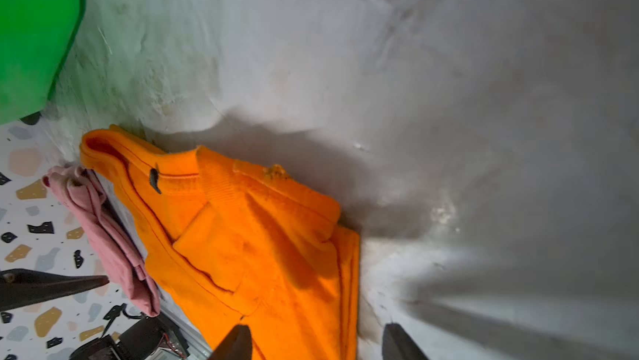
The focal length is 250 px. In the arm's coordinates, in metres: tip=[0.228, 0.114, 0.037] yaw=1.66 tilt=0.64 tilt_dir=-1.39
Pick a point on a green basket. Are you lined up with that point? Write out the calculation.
Green basket: at (26, 12)
Going straight down, the gripper lands at: (336, 314)
Error right in the picture ≈ -0.187 m
Error up in the picture ≈ 0.104 m
Picture right, in the arm's axes = (cos(yaw), sin(yaw)) = (cos(1.66), sin(1.66)) = (-0.089, 0.996)
Picture up, in the arm's axes = (-sin(yaw), cos(yaw)) = (-0.996, -0.089)
Move = error right × picture right + error up × picture up = -0.187 × (-0.089, 0.996) + 0.104 × (-0.996, -0.089) = (-0.087, -0.196) m
Target = tip + move = (0.228, 0.114) + (-0.087, -0.196) = (0.141, -0.082) m
Length of the move = √((-0.087)² + (-0.196)²) = 0.214 m
Lined up (within 0.02 m)? 0.214 ≥ 0.02, so no
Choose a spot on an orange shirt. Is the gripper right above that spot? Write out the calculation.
Orange shirt: at (253, 257)
Going straight down, the gripper lands at: (336, 314)
Error right in the picture ≈ -0.047 m
Error up in the picture ≈ 0.006 m
Picture right, in the arm's axes = (cos(yaw), sin(yaw)) = (cos(1.66), sin(1.66)) = (-0.089, 0.996)
Picture up, in the arm's axes = (-sin(yaw), cos(yaw)) = (-0.996, -0.089)
Move = error right × picture right + error up × picture up = -0.047 × (-0.089, 0.996) + 0.006 × (-0.996, -0.089) = (-0.002, -0.047) m
Target = tip + move = (0.228, 0.114) + (-0.002, -0.047) = (0.226, 0.067) m
Length of the move = √((-0.002)² + (-0.047)²) = 0.047 m
Lined up (within 0.02 m)? 0.047 ≥ 0.02, so no
